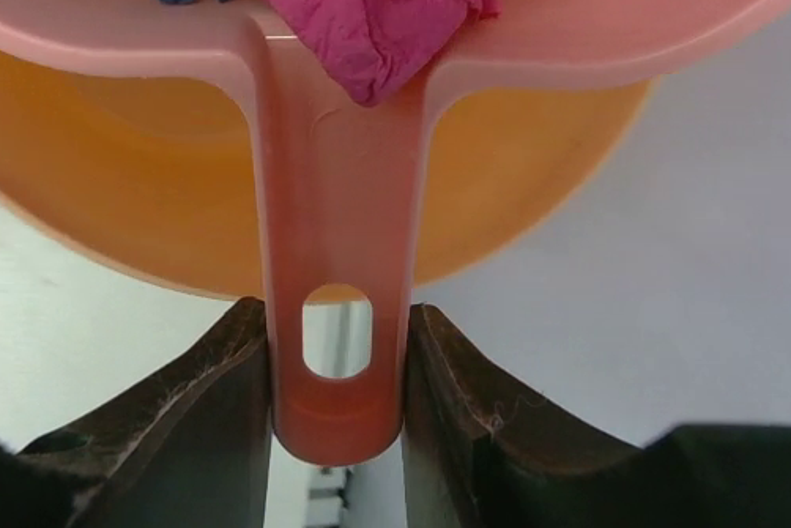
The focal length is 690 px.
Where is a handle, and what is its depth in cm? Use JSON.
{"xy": [337, 150], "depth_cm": 10.4}
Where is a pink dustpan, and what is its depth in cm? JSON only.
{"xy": [602, 24], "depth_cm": 9.7}
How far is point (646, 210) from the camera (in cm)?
28.8
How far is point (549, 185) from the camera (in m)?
0.209
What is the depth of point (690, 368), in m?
0.264
